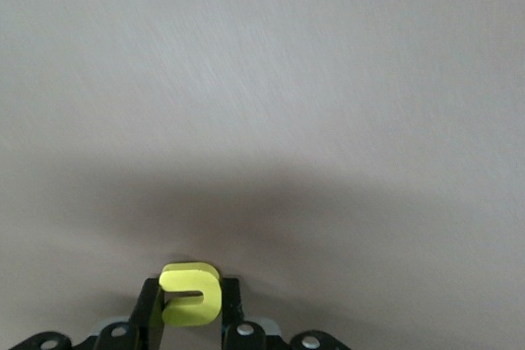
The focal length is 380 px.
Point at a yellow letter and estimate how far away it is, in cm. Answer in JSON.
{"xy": [199, 310], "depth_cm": 14.5}
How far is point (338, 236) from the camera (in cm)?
15.9
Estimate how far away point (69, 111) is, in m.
0.16
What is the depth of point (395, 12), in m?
0.15
